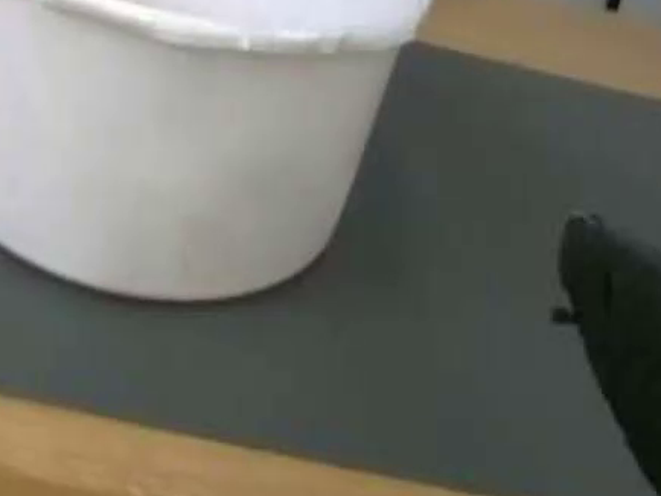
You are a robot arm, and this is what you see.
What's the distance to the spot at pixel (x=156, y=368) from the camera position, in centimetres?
25.5 centimetres
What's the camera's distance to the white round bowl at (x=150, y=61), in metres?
0.224 metres
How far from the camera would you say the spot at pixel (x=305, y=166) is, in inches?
10.8 inches
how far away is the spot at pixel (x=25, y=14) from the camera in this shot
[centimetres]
22.0 centimetres
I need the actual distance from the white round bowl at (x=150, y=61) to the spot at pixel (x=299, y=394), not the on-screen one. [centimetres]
10.4 centimetres
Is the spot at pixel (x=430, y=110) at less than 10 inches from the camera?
No
